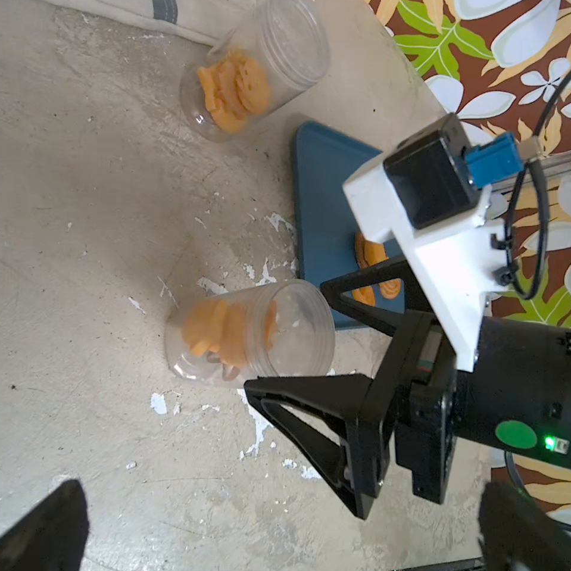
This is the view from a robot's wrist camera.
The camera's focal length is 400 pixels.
Question: Quick question, how long is the jar @ x=270, y=61 (cm)? Tell me briefly.
Answer: I'd say 13.2 cm.

Question: will need to grip the jar @ x=270, y=61, how wide is it
Answer in cm. Tell me briefly.
Answer: Best guess: 6.4 cm.

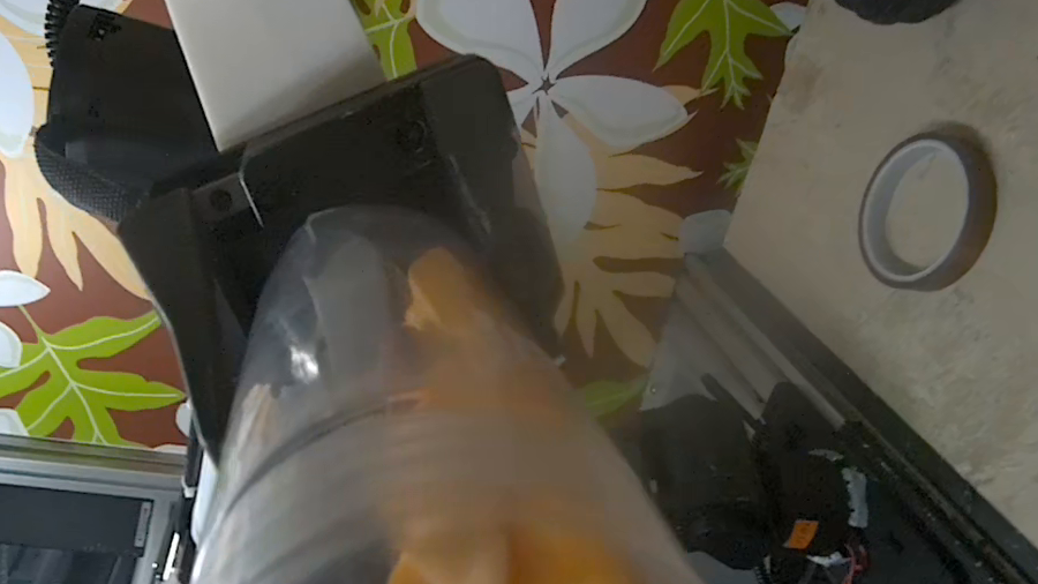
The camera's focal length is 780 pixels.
Question: will need to grip the tape roll, how wide is it
Answer in cm. Tell me briefly.
Answer: Best guess: 8.5 cm.

